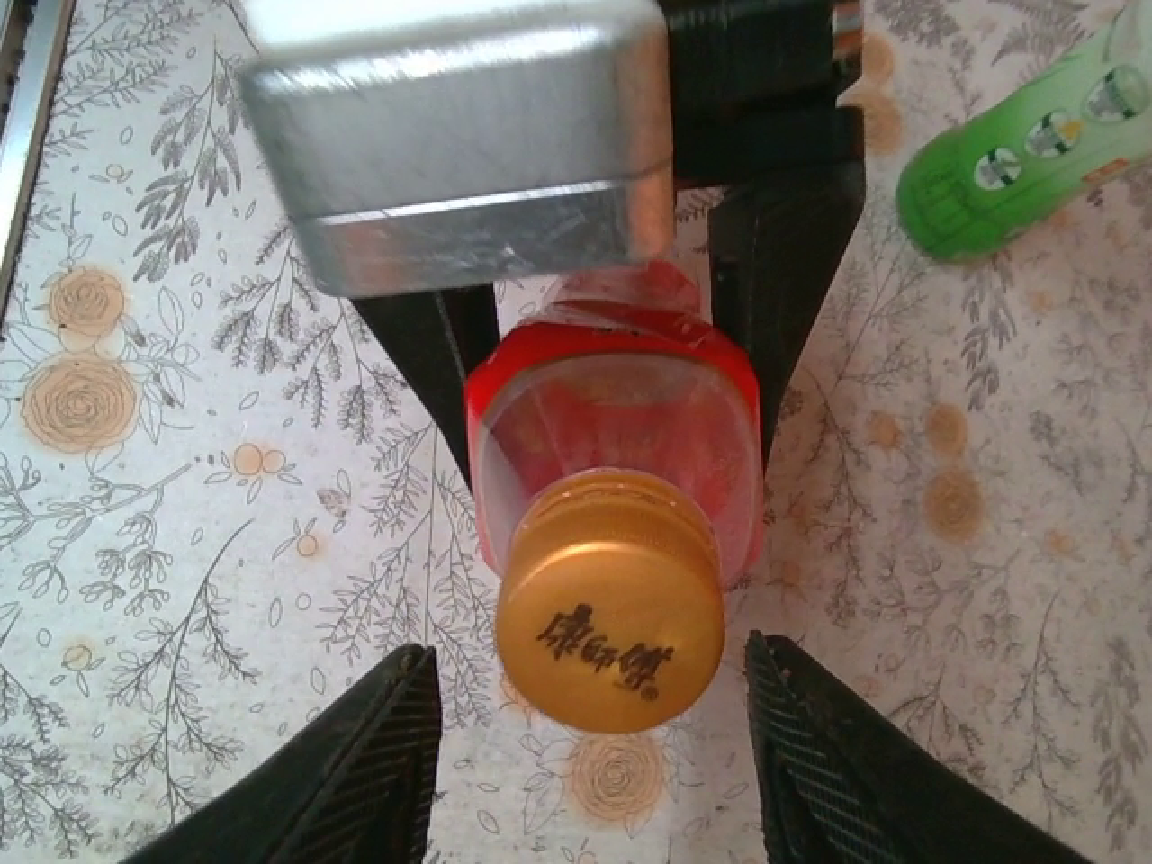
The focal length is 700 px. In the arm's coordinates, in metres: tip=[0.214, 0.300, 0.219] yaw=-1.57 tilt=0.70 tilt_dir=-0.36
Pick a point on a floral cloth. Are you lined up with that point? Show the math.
Floral cloth: pixel (238, 504)
Going straight down, the gripper lands at: (593, 673)
Offset right in the picture ≈ -0.084 m
Offset up in the picture ≈ 0.039 m
Picture right, in the arm's axes = (cos(yaw), sin(yaw)) = (cos(-1.57), sin(-1.57)) = (0.001, -1.000)
Picture up, in the arm's axes = (-sin(yaw), cos(yaw)) = (1.000, 0.001)
Move = offset right × picture right + offset up × picture up = -0.084 × (0.001, -1.000) + 0.039 × (1.000, 0.001) = (0.039, 0.084) m
Target = tip + move = (0.214, 0.300) + (0.039, 0.084) = (0.253, 0.384) m
Distance to move = √(0.039² + 0.084²) = 0.093 m
Lined up (within 0.02 m)? 0.093 ≥ 0.02, so no
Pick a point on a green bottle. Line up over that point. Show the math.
Green bottle: pixel (1073, 126)
Going straight down, the gripper lands at: (593, 673)
Offset right in the picture ≈ 0.238 m
Offset up in the picture ≈ 0.188 m
Picture right, in the arm's axes = (cos(yaw), sin(yaw)) = (cos(-1.57), sin(-1.57)) = (0.001, -1.000)
Picture up, in the arm's axes = (-sin(yaw), cos(yaw)) = (1.000, 0.001)
Move = offset right × picture right + offset up × picture up = 0.238 × (0.001, -1.000) + 0.188 × (1.000, 0.001) = (0.188, -0.238) m
Target = tip + move = (0.214, 0.300) + (0.188, -0.238) = (0.402, 0.062) m
Distance to move = √(0.188² + (-0.238)²) = 0.303 m
Lined up to begin with (within 0.02 m)? 0.303 ≥ 0.02, so no
